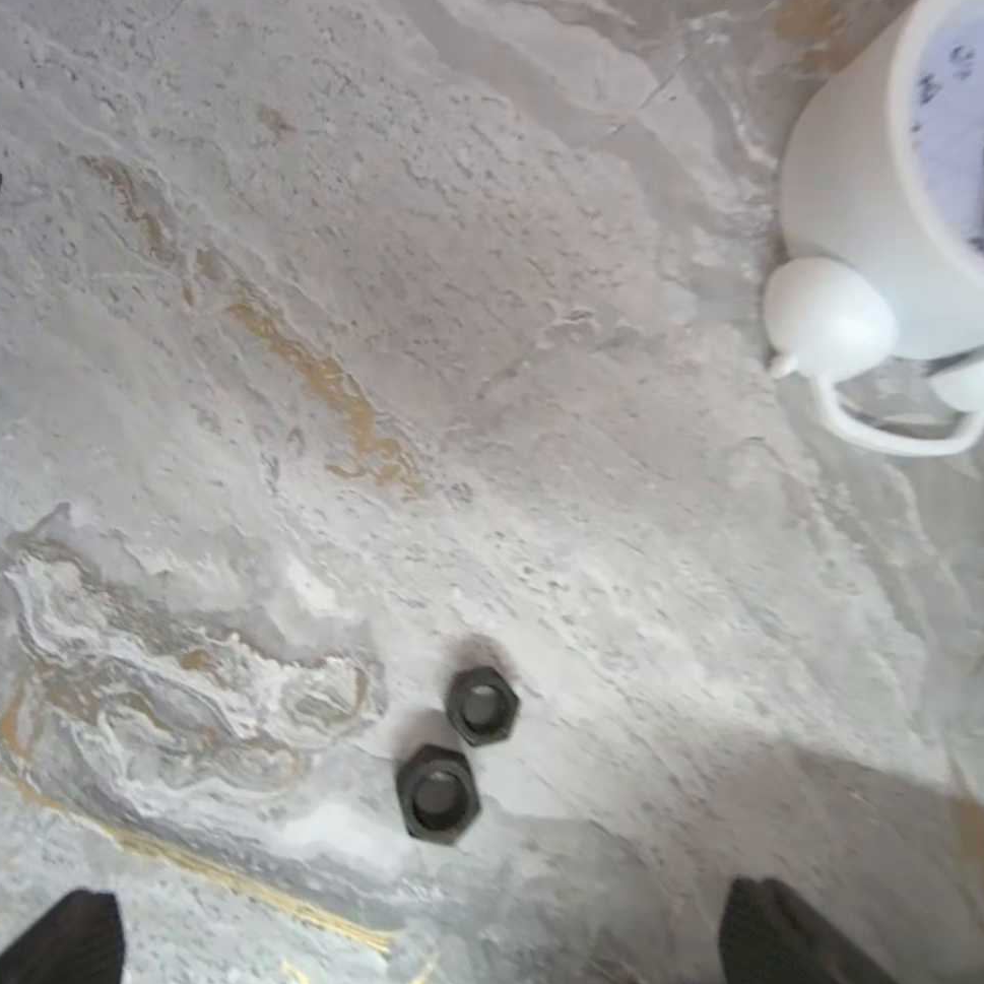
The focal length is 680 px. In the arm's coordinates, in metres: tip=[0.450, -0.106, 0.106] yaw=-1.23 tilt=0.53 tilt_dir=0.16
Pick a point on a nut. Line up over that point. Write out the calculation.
Nut: at (437, 779)
Spot straight below the gripper: (388, 737)
Offset right in the picture: about 0.013 m
Offset up in the picture: about -0.010 m
Picture right, in the arm's axes = (cos(yaw), sin(yaw)) = (cos(-1.23), sin(-1.23)) = (0.334, -0.942)
Picture up, in the arm's axes = (-sin(yaw), cos(yaw)) = (0.942, 0.334)
Move = offset right * picture right + offset up * picture up = 0.013 * (0.334, -0.942) + (-0.010) * (0.942, 0.334) = (-0.005, -0.016) m
Goal = tip + move = (0.450, -0.106) + (-0.005, -0.016) = (0.445, -0.122) m
Distance to move = sqrt((-0.005)^2 + (-0.016)^2) = 0.017 m
Lined up to begin with (within 0.02 m)? 0.017 < 0.02, so yes
